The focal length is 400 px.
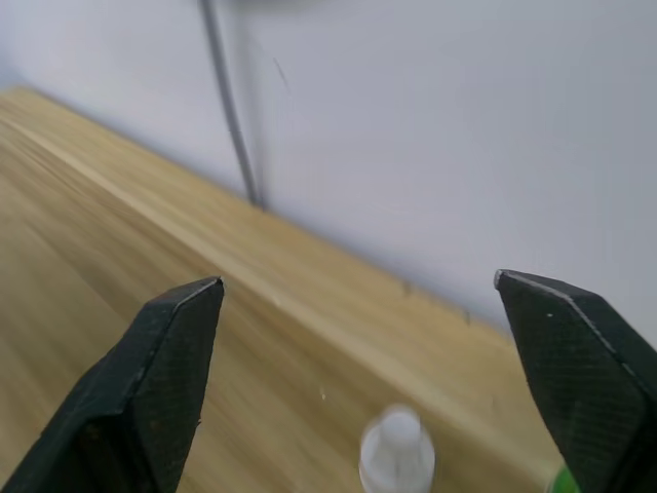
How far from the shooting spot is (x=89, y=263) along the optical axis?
0.981ft

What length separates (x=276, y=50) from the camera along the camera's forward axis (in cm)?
21.5

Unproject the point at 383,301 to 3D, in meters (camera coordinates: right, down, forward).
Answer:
(0.037, 0.035, 0.260)

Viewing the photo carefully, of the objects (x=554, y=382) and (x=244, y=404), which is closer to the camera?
(x=554, y=382)

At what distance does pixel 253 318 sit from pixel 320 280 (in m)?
0.053

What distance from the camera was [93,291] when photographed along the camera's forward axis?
0.914 feet

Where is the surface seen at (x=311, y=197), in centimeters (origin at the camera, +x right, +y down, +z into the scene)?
(-1.0, -3.5, 27.7)

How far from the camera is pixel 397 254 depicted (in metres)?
0.251

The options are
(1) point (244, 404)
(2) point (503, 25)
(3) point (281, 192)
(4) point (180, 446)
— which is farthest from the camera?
(3) point (281, 192)

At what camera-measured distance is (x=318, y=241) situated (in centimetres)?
30.2

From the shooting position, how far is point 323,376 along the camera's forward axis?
225mm

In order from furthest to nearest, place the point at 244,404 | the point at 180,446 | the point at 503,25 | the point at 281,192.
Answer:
the point at 281,192 > the point at 244,404 > the point at 503,25 > the point at 180,446

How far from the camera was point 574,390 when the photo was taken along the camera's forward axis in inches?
2.75

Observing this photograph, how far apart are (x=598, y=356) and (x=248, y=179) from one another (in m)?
0.286

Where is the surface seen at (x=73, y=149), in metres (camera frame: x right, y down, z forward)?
(-0.273, -0.107, 0.427)

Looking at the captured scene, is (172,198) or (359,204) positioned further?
(172,198)

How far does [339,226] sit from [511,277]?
18.6 centimetres

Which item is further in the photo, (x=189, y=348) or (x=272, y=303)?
(x=272, y=303)

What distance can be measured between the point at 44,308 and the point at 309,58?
23.8 centimetres

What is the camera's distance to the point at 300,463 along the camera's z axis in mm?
192

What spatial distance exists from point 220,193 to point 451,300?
0.720 ft

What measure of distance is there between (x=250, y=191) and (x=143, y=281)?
0.108 metres

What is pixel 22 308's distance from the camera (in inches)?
10.62
